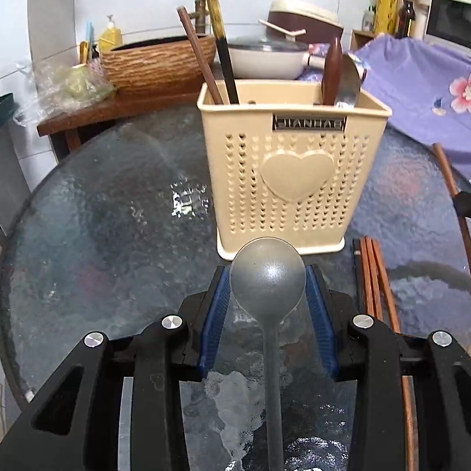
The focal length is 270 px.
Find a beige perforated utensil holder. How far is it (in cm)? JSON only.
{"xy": [291, 166], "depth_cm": 19.8}
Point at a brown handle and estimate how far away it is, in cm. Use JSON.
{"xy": [333, 72], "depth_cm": 20.4}
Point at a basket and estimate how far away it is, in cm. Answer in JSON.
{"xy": [156, 61], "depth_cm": 61.0}
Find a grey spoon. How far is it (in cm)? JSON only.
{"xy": [268, 284], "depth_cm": 11.6}
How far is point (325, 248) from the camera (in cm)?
27.3
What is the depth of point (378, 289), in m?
0.233
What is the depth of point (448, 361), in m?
0.052
